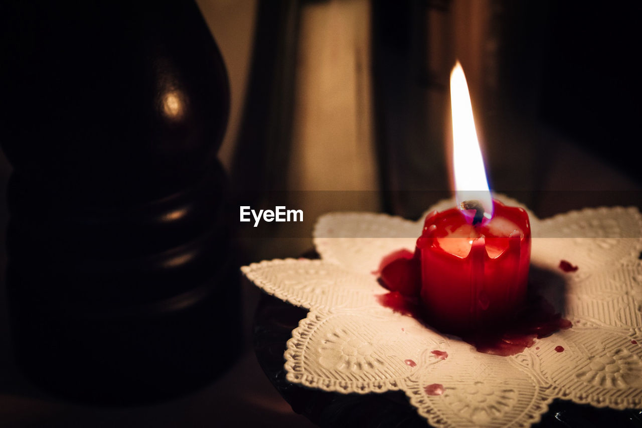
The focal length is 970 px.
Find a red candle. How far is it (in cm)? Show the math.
Position in the image: (472, 239)
Opposite edges: (459, 63), (474, 329)
Span in pixels = √((474 − 459)² + (329 − 63)²) = 266 px
Actual span ≈ 5.2 cm
Distance = focal length × actual span ÷ span in pixels = 970 × 5.2 ÷ 266 = 19.0 cm
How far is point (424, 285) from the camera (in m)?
0.192
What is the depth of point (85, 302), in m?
0.240
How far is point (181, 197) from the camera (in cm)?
24.1
